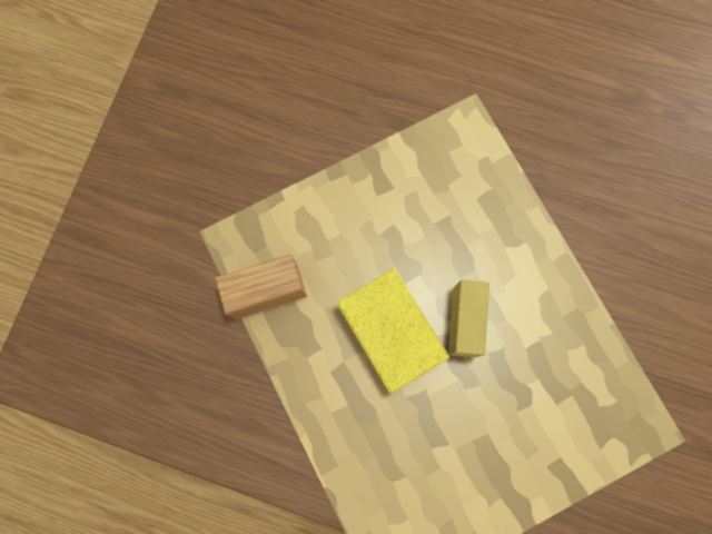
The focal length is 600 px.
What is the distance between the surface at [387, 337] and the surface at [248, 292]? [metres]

about 0.128 meters

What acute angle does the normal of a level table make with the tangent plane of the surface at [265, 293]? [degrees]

about 89 degrees

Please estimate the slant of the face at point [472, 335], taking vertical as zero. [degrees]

about 90 degrees

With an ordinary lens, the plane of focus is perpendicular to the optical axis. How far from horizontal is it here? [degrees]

about 11 degrees

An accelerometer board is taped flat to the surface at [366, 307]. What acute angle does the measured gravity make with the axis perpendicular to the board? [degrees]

about 0 degrees

